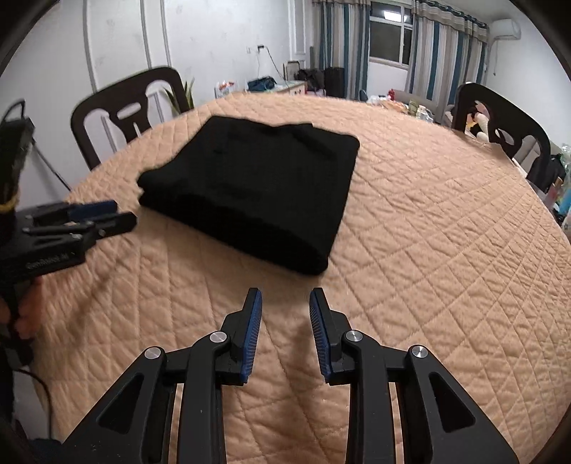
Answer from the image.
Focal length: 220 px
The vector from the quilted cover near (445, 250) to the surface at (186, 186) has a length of 9.3 inches.
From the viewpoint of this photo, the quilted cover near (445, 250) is 6.1 inches away.
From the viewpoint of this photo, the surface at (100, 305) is 5.1 inches away.
